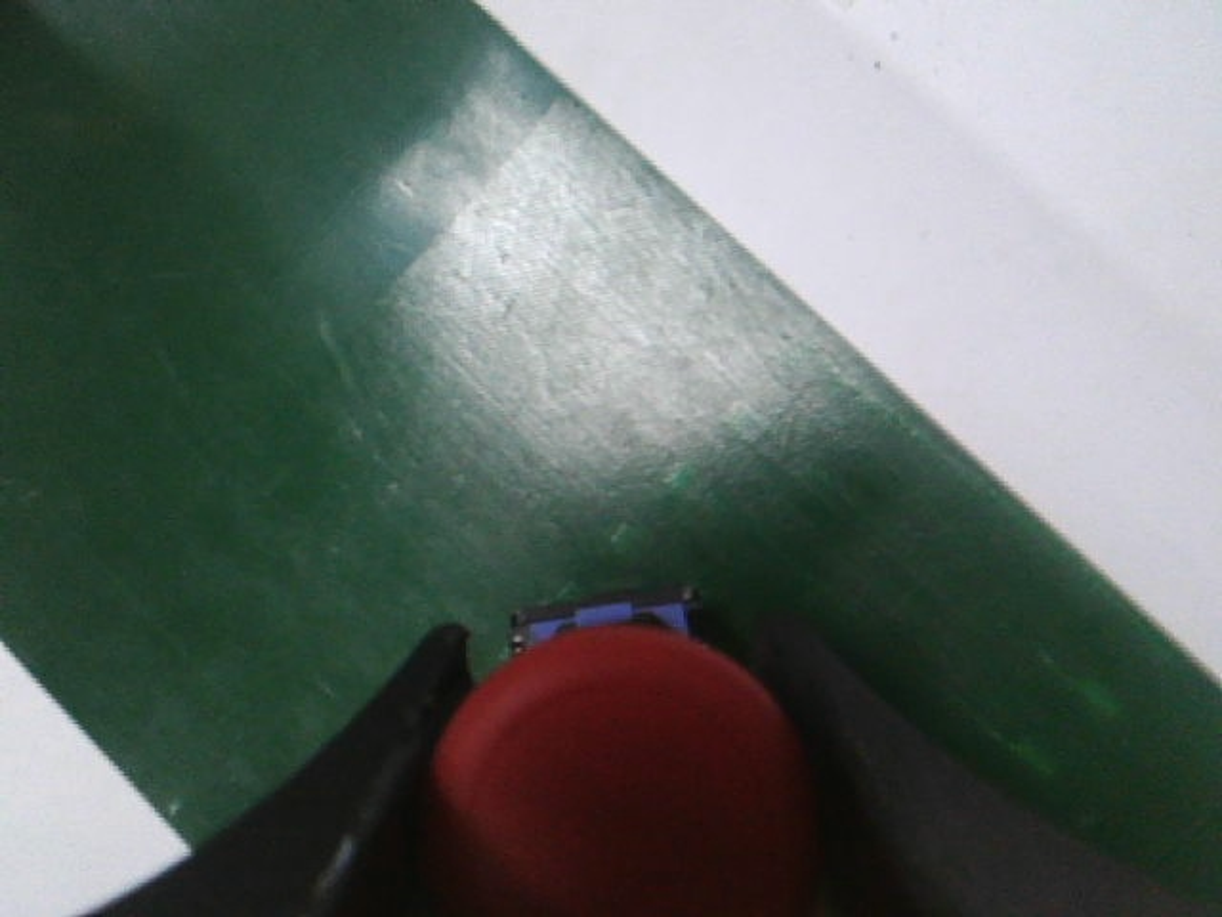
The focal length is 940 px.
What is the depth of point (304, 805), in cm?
7.6
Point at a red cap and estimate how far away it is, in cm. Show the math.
Position in the image: (631, 767)
Edges: (432, 770), (806, 770)
Size in pixels = 806 − 432 = 374 px
Actual size ≈ 3.4 cm
Depth = focal length × actual size ÷ size in pixels = 940 × 3.4 ÷ 374 = 8.5 cm
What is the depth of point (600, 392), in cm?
16.5
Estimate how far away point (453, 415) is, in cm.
16.7
